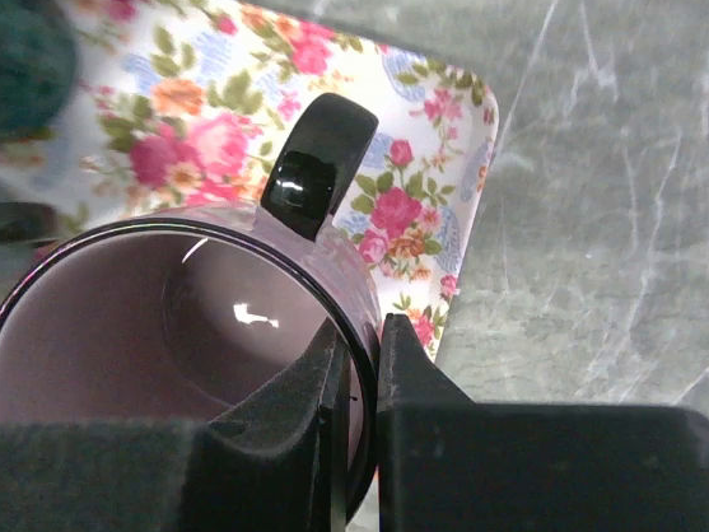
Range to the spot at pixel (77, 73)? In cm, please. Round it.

28 centimeters

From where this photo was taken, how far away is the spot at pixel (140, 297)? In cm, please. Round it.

18 centimeters

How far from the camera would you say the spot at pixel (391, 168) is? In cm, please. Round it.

29 centimeters

